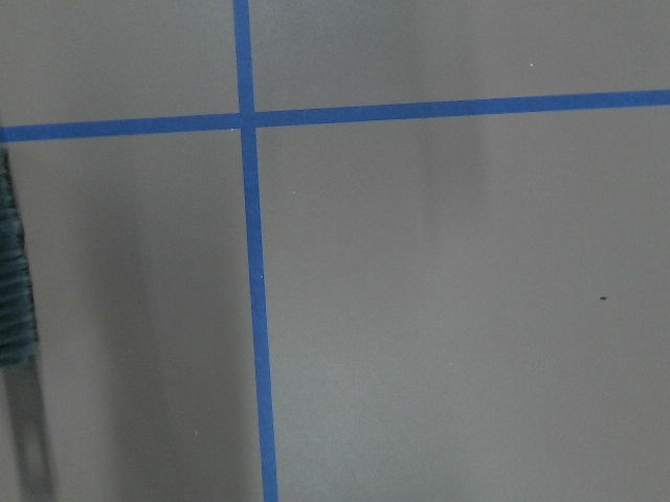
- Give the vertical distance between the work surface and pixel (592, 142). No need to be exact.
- ~0 centimeters
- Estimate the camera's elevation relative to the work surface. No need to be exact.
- ~32 centimeters
